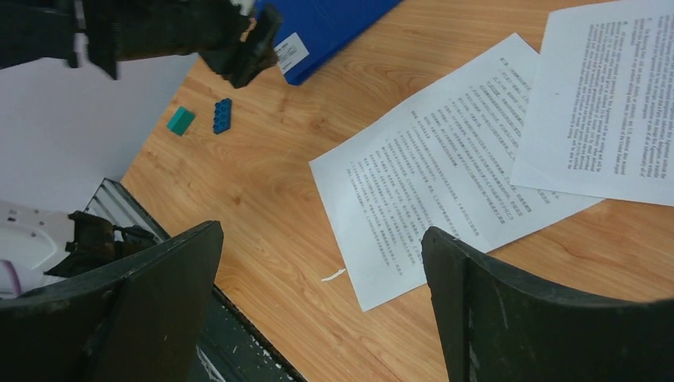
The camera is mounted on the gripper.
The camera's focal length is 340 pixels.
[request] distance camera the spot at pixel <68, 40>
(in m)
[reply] 0.246 m
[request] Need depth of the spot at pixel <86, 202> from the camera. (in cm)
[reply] 74.6 cm
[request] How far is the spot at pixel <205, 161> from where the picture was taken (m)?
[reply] 0.594 m
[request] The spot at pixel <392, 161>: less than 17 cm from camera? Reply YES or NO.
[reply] NO
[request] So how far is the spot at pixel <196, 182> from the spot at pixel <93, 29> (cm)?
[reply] 34.6 cm
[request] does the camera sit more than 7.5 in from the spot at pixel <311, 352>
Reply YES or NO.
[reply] YES
